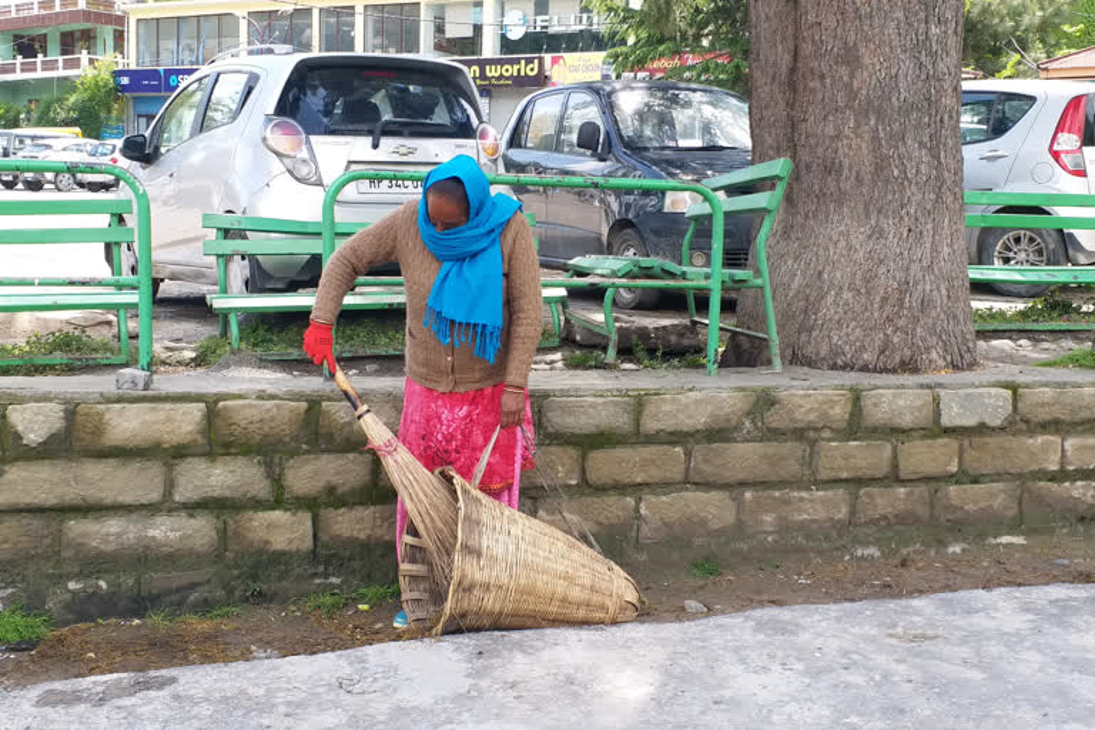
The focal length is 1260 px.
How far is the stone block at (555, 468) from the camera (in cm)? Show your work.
Edges: (536, 465), (581, 465)
Real size ≈ 17.0 cm
Apparent size = 581 − 536 = 45 px
Distance from the camera = focal length × real size / apparent size = 1260 × 17.0 / 45 = 476.0 cm
